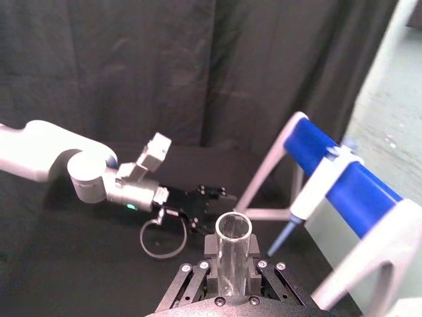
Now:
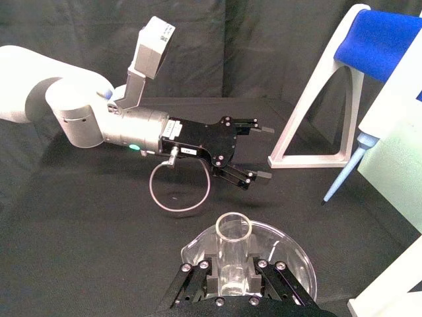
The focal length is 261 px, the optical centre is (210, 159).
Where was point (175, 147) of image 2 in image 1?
[162, 210]
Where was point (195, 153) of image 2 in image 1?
[177, 214]
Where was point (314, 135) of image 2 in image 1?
[273, 189]
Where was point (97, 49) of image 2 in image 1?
[96, 101]
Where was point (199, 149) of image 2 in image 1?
[180, 212]
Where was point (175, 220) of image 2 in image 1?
[158, 262]
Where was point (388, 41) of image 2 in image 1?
[314, 149]
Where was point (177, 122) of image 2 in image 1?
[165, 188]
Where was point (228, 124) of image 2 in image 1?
[202, 192]
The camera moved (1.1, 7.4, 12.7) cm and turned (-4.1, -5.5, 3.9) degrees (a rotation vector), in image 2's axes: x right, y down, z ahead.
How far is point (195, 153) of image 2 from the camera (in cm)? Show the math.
In image 1: (177, 214)
Lens distortion: small
Corrected for the turn = (177, 214) rotated by (4.1, 5.5, -3.9) degrees = (206, 196)
Parallax in y = 196 − 153 = 43 px
Pixels from centre = 196 − 159 = 37 px
Depth = (focal length × move down − pixels from centre × move ahead) ÷ parallax = (261 × 7.4 − 37 × 12.7) ÷ 43 = (1931.4 − 469.9) ÷ 43 = 1461.5 ÷ 43 = 34.0 cm
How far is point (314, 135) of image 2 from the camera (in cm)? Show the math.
In image 1: (273, 189)
Lens distortion: small
Corrected for the turn = (273, 189) rotated by (4.1, 5.5, -3.9) degrees = (301, 165)
Parallax in y = 165 − 135 = 30 px
Pixels from centre = 165 − 159 = 6 px
Depth = (focal length × move down − pixels from centre × move ahead) ÷ parallax = (261 × 7.4 − 6 × 12.7) ÷ 30 = (1931.4 − 76.2) ÷ 30 = 1855.2 ÷ 30 = 61.8 cm
